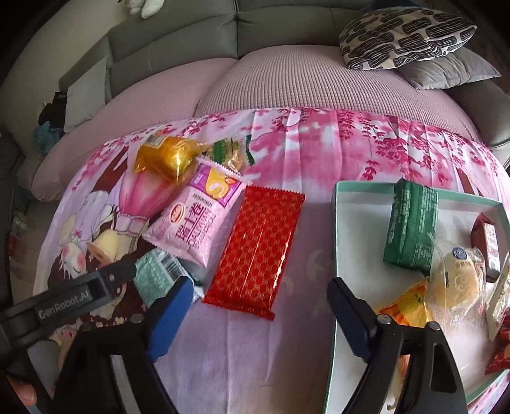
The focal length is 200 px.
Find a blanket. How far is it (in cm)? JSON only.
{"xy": [255, 366], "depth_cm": 12.6}
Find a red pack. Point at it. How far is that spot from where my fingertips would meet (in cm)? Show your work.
Where the fingertips would meet: pixel (260, 278), depth ≈ 12.9 cm
Red pack: pixel (258, 252), depth ≈ 16.0 cm
Ahead = object depth − fingertip depth = 16.0 − 12.9 = 3.1 cm
Right of the fingertips ≈ -0.1 cm
Down from the fingertips ≈ -1.4 cm
Total distance = √(ahead² + right² + down²) = √(3.1² + (-0.1)² + (-1.4)²) = 3.4 cm
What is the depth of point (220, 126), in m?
0.269
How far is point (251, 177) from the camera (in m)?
0.213
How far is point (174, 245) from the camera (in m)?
0.159
